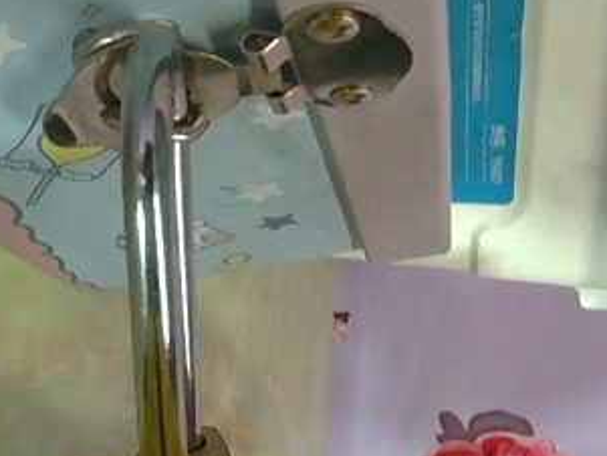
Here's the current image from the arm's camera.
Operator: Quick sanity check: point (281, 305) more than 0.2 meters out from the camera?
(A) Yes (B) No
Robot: A
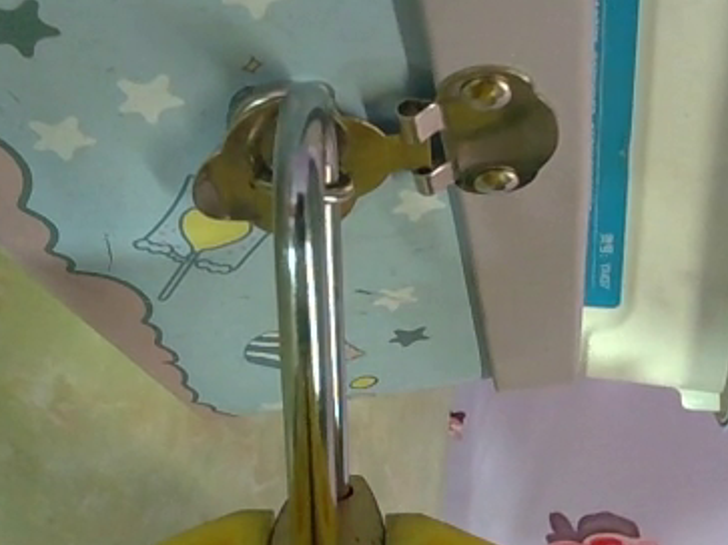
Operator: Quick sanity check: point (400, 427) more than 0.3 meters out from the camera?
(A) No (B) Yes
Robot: B
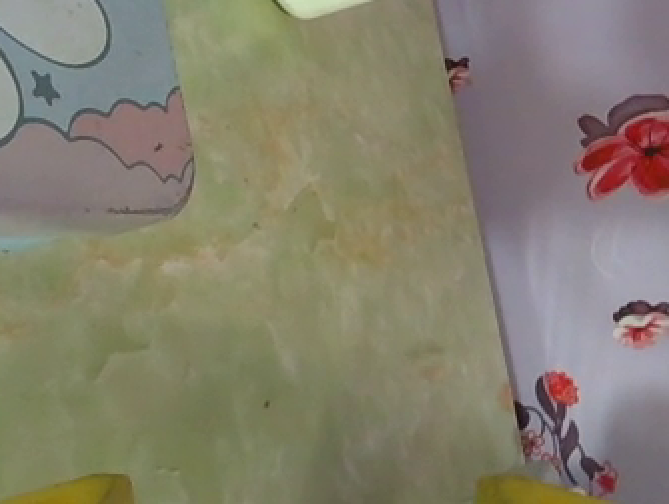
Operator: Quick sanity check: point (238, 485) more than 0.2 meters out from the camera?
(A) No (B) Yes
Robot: B
